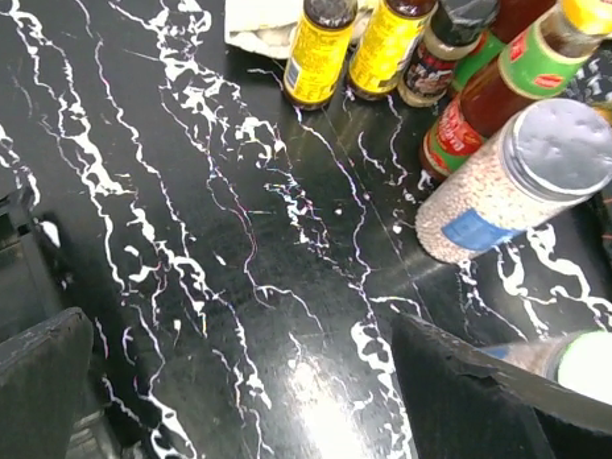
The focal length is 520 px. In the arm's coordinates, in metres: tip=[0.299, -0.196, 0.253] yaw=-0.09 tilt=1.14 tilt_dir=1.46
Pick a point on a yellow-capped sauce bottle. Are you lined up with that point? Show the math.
Yellow-capped sauce bottle: pixel (330, 8)
Going straight down, the gripper lands at: (231, 372)
Gap right in the picture: about 0.056 m
Gap up in the picture: about 0.217 m
Picture right, in the arm's axes = (cos(yaw), sin(yaw)) = (cos(-0.09), sin(-0.09)) = (0.996, -0.090)
Picture up, in the arm's axes = (-sin(yaw), cos(yaw)) = (0.090, 0.996)
Move = gap right * picture right + gap up * picture up = 0.056 * (0.996, -0.090) + 0.217 * (0.090, 0.996) = (0.075, 0.211) m
Goal = tip + move = (0.299, -0.196) + (0.075, 0.211) = (0.374, 0.015) m
Length of the move = sqrt(0.075^2 + 0.211^2) = 0.224 m
Lined up (within 0.02 m)? 0.224 >= 0.02, so no
